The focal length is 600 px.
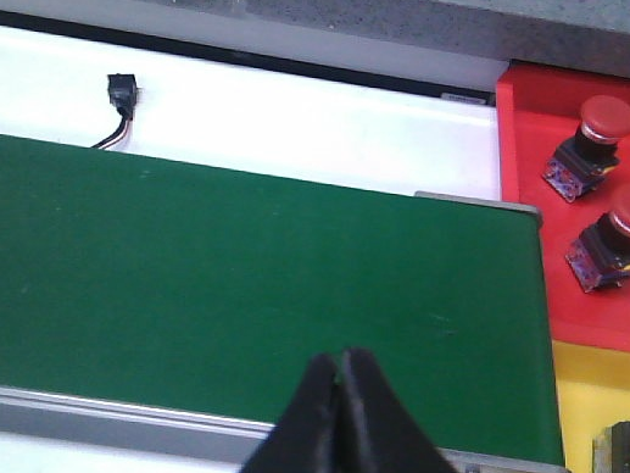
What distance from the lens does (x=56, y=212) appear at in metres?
0.336

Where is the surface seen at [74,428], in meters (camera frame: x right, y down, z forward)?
(-0.120, 0.096, 0.309)

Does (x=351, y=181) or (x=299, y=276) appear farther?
(x=351, y=181)

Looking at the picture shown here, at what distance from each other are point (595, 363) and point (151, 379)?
0.256m

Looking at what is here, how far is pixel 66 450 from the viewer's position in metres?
0.331

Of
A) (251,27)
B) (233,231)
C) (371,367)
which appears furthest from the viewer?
(251,27)

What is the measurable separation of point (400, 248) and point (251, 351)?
4.04 inches

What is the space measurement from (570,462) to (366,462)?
0.317 meters

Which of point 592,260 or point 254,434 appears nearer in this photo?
point 254,434

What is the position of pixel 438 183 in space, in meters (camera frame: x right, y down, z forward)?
(0.095, -0.041, 0.460)

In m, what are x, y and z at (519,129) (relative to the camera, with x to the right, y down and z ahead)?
(0.172, -0.090, 0.500)

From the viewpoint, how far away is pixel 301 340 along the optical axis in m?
0.302

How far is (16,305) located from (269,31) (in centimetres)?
30.5

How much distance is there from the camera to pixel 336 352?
29.9cm

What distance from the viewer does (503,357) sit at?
0.996ft

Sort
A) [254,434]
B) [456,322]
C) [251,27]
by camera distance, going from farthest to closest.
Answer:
[251,27], [456,322], [254,434]

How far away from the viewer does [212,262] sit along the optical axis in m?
0.324

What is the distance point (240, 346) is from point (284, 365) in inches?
0.93

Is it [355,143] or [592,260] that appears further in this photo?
[355,143]

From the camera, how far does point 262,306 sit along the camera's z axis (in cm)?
31.1

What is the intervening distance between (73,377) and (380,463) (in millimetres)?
243

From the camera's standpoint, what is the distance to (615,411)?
360mm

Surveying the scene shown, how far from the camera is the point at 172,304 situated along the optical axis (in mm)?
309
